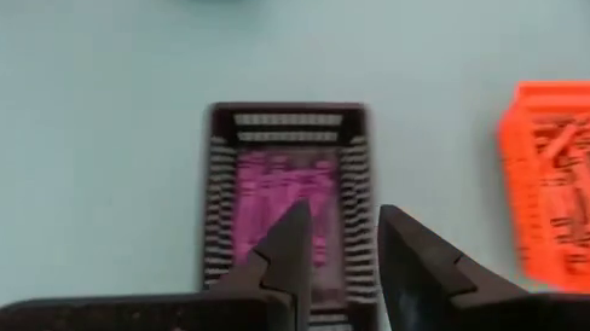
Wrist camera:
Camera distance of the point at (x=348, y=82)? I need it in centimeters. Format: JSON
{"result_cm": 34.5}
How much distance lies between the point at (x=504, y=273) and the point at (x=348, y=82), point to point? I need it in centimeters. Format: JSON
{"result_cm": 20.2}
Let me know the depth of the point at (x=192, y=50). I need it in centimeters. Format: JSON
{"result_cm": 34.8}
